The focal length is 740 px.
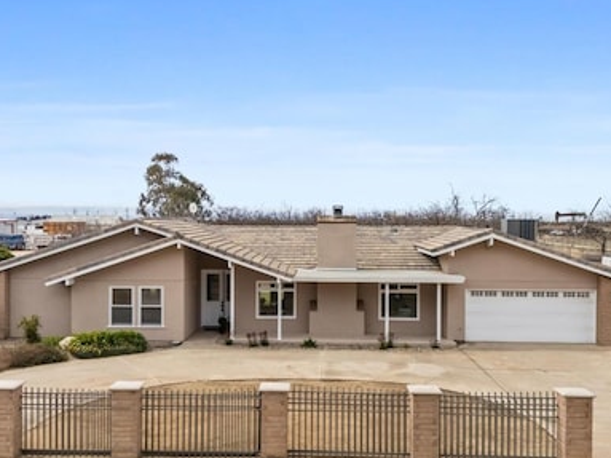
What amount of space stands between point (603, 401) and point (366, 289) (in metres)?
10.3

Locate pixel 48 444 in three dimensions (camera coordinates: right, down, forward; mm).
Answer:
(-4439, 3724, 12701)

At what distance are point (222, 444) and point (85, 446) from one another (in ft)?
7.73

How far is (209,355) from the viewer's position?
2225 cm

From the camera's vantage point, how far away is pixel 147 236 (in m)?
25.9

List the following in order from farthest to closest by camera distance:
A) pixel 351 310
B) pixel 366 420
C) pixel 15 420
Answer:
1. pixel 351 310
2. pixel 366 420
3. pixel 15 420

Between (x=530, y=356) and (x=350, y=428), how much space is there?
10.7m

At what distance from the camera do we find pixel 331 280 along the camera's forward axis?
24.2 m

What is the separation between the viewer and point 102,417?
46.5ft

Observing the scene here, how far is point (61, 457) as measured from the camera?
1215cm

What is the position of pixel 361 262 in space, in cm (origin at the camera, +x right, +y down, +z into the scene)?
(199, 120, 2661)

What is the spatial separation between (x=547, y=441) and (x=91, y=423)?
8503 millimetres

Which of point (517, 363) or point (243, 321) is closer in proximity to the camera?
point (517, 363)

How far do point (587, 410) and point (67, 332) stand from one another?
18.1 meters

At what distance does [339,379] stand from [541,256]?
9946 millimetres

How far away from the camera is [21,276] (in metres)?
25.3

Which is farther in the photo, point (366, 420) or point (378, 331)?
point (378, 331)

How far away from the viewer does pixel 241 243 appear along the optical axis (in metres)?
29.0

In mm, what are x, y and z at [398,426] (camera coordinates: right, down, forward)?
(1683, 3604, 13516)

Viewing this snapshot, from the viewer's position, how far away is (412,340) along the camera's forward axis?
24916mm

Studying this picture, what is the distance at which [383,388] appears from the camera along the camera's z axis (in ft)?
58.3

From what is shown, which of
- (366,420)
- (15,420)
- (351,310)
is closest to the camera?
(15,420)

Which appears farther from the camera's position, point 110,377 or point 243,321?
point 243,321
